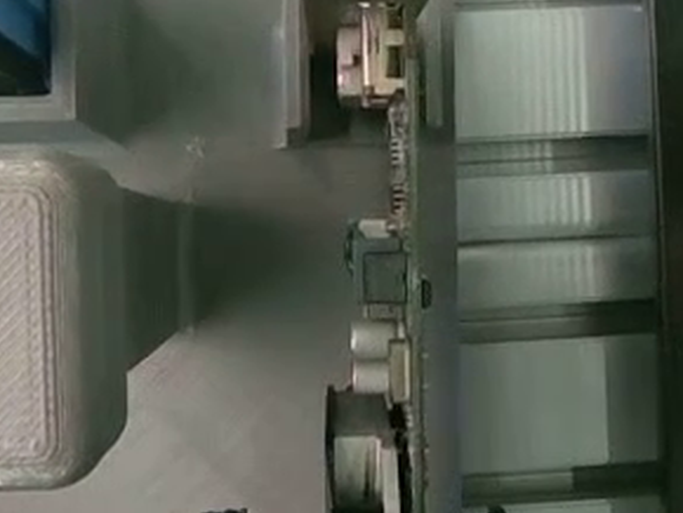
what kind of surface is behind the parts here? smooth, plain grey surface
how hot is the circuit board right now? can't tell from a photo
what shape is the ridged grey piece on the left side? It's a block with rounded corners and a ridged face.
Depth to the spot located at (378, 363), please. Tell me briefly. It's about 14.8 centimeters away.
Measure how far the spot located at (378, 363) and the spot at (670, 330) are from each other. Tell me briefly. ~9.2 centimeters
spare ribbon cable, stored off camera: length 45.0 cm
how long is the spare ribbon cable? 45.0 cm
